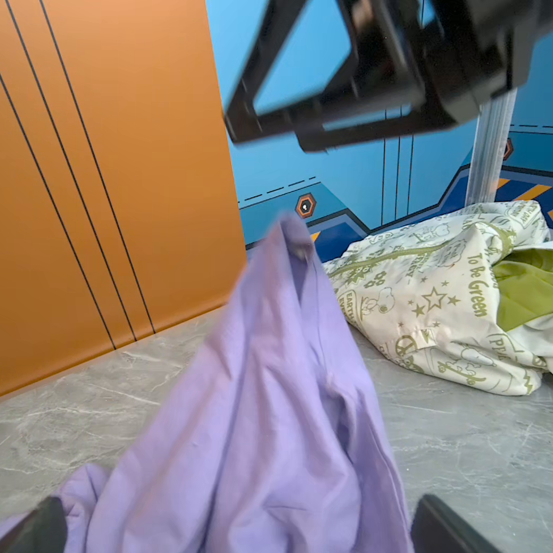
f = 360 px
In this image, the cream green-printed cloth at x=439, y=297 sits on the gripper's right.
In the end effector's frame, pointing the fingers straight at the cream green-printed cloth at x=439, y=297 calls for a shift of 23 centimetres right and 8 centimetres down.
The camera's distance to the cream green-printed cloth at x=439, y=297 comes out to 41 centimetres.
